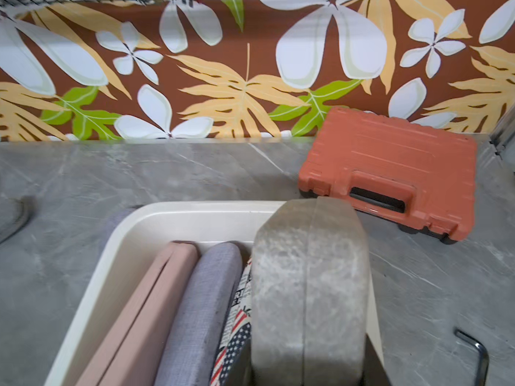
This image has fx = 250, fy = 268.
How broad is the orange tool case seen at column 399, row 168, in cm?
Approximately 25.8 cm.
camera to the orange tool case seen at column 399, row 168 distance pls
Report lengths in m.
I'd say 0.399 m.
